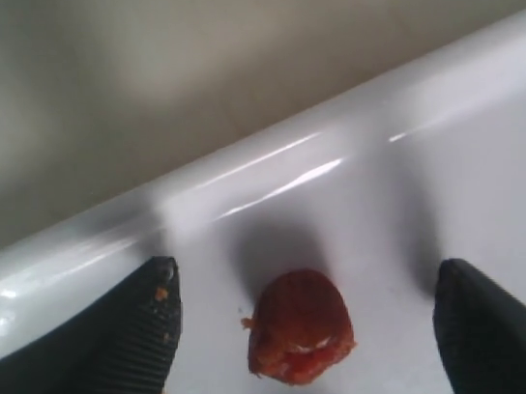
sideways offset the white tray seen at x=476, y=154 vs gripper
right by 0.046 m
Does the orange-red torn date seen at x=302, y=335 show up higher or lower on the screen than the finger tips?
lower
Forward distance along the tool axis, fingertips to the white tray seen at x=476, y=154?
0.018 m
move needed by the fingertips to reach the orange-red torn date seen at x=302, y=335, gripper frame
left by 0.001 m / down by 0.005 m / back by 0.012 m
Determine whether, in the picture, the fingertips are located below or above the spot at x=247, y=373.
above
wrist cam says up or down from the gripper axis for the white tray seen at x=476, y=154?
up
